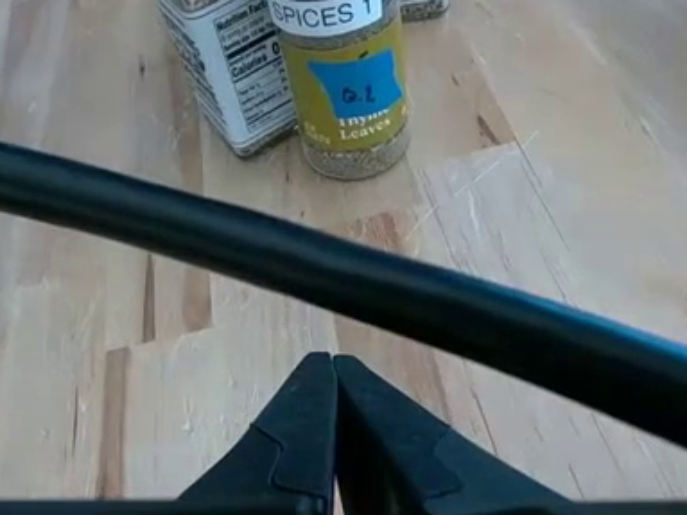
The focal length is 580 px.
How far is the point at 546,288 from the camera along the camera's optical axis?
0.200 m

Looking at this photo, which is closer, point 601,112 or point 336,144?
point 336,144

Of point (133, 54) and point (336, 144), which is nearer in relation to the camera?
point (336, 144)

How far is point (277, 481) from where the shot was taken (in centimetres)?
6.0

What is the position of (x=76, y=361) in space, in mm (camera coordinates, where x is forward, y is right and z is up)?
(205, -100, -39)

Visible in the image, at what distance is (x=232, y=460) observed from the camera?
6.4 cm

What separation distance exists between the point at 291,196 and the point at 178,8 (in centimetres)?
8.2

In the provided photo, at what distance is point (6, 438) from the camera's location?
7.45 inches

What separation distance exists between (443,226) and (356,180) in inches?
1.62

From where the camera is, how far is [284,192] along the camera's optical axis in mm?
241

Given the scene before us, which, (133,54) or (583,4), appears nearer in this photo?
(583,4)

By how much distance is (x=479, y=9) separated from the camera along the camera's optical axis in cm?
29.6

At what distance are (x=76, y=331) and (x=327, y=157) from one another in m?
0.119

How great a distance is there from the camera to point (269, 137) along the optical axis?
0.822 ft

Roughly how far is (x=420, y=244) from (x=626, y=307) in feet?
0.225

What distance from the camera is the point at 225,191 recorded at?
0.246 meters

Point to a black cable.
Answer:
[230, 239]

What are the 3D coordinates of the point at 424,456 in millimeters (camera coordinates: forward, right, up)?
(67, 9, -23)
